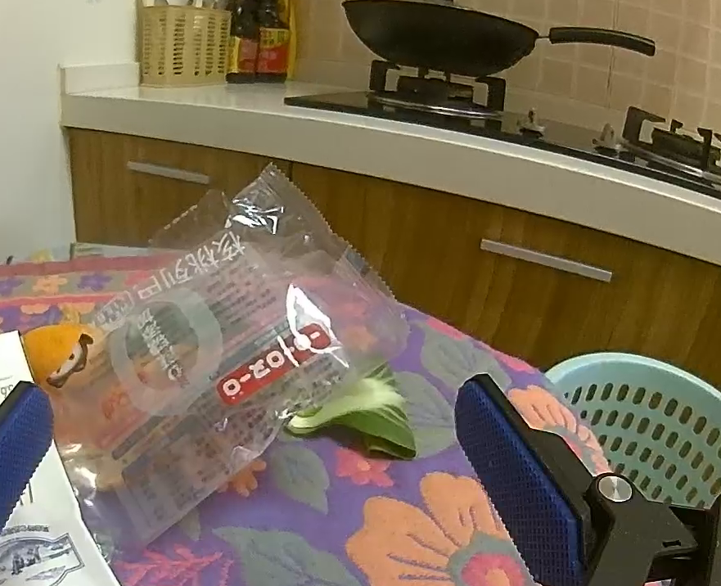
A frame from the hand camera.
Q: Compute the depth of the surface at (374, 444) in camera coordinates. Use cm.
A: 24
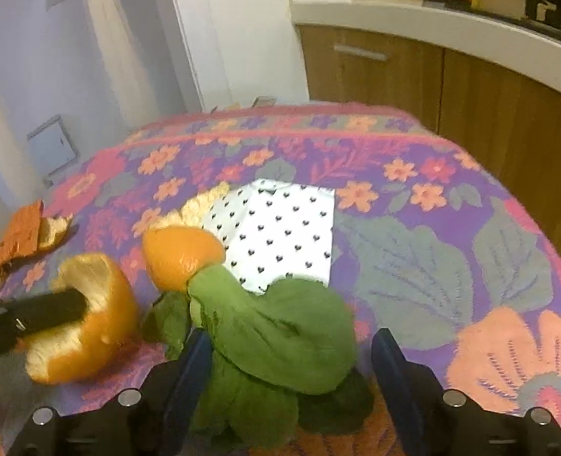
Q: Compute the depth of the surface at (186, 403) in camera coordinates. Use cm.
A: 8
